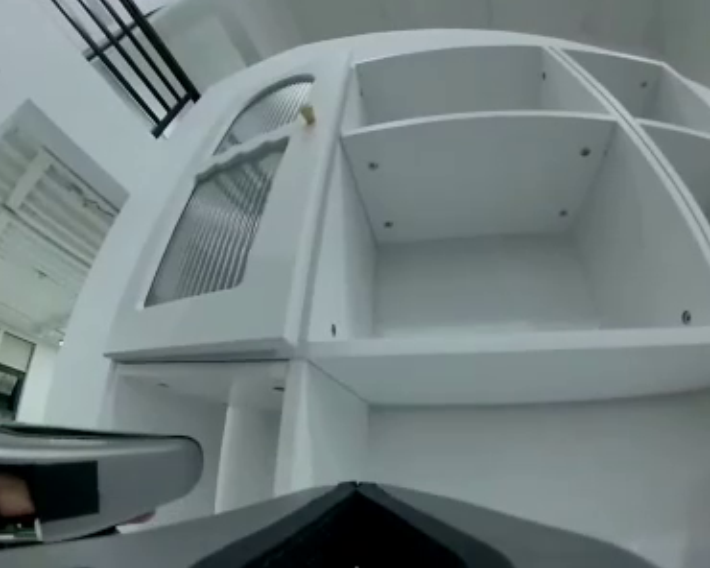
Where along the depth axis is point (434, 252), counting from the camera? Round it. Approximately 21 inches.
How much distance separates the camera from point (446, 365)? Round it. The depth is 9 inches.
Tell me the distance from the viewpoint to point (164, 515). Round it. Looks like 11 inches.
